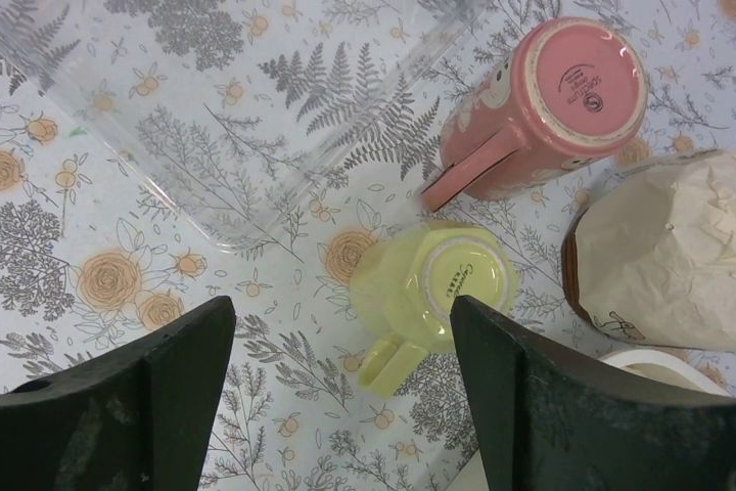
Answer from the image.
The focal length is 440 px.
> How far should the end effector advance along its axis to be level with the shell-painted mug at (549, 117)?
13.0 centimeters or so.
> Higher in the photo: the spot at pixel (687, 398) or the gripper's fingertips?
In the photo, the gripper's fingertips appear higher than the spot at pixel (687, 398).
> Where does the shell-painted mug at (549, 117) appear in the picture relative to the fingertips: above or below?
The shell-painted mug at (549, 117) appears above the fingertips in the picture.
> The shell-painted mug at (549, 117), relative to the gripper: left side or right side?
Going by the photo, right.
